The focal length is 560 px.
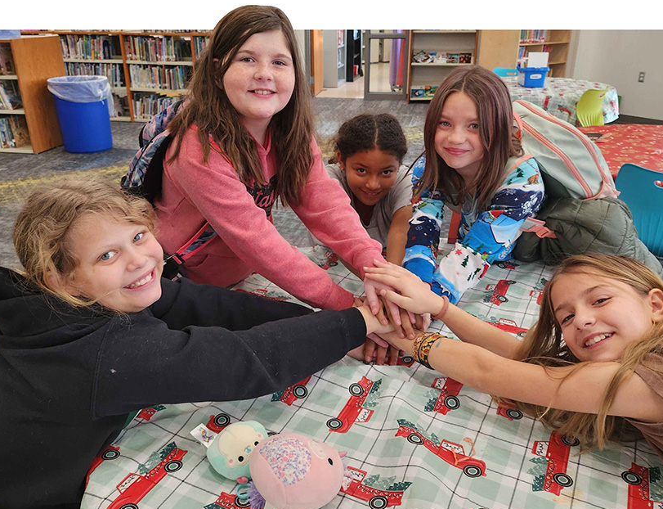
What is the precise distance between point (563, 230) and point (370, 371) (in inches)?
31.8

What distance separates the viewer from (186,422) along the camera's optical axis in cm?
102

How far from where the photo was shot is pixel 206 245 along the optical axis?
1498mm

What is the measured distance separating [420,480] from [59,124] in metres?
5.36

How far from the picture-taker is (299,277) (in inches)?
51.4

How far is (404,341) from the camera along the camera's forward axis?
1207 millimetres

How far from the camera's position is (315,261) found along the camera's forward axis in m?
1.67

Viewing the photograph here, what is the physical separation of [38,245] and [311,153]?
0.72 meters

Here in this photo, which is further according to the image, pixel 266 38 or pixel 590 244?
pixel 590 244

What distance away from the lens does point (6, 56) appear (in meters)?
4.83

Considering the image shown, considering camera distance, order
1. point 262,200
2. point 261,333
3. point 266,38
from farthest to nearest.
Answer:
point 262,200
point 266,38
point 261,333

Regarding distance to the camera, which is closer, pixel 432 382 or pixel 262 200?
pixel 432 382

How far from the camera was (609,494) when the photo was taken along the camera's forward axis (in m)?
0.87

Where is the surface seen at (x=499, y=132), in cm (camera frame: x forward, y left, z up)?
(141, -42, 30)

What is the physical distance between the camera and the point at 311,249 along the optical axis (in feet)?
5.85

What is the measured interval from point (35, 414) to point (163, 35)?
5.92 m

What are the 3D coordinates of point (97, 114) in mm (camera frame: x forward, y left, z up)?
(4937, 2057, 1226)

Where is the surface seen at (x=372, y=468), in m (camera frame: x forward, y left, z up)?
(0.92, -0.07, -0.35)

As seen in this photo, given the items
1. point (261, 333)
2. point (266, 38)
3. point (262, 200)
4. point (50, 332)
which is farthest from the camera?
point (262, 200)

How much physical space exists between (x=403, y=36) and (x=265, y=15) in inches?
258

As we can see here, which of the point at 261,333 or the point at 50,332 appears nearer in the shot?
the point at 50,332

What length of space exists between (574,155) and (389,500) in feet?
3.87

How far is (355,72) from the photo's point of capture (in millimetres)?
9680
